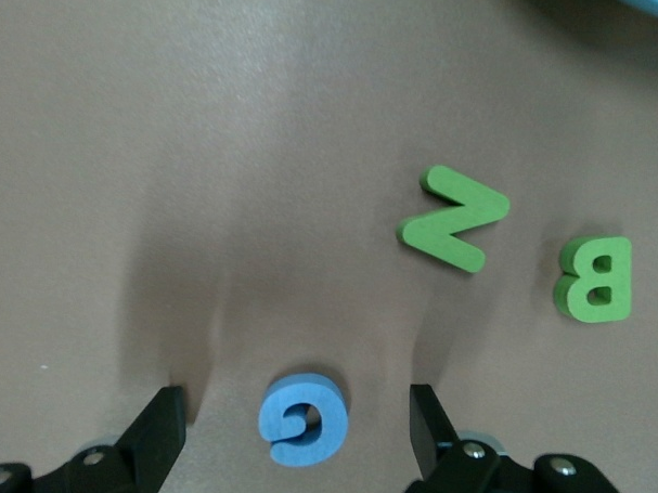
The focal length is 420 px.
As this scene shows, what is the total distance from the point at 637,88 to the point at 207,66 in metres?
0.154

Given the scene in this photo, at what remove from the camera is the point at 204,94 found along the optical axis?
5.51 inches

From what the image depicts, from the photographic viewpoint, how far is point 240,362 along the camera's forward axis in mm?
152

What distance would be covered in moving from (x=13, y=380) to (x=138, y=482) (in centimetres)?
6.9

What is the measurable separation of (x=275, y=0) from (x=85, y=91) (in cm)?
7.0

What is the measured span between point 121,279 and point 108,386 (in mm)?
40

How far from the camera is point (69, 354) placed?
0.146 m

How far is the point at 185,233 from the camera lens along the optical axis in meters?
0.145

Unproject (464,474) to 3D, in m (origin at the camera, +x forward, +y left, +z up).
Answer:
(0.098, -0.032, -0.053)

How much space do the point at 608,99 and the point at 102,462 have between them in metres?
0.198

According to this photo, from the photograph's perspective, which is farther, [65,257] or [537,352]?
[537,352]

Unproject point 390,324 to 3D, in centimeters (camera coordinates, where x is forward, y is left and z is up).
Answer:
(15.6, -2.3, -2.9)

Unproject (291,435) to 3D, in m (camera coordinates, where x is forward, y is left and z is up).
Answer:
(0.147, 0.013, -0.066)

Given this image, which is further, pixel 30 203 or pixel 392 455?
pixel 392 455

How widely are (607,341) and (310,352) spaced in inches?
4.59

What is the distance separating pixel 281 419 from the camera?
0.146 meters

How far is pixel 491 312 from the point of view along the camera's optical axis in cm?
15.9

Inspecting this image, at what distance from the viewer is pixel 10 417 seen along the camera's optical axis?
5.78 inches

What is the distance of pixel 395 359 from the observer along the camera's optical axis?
0.157 metres

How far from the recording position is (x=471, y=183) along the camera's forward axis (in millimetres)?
143

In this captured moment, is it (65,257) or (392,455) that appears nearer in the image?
(65,257)
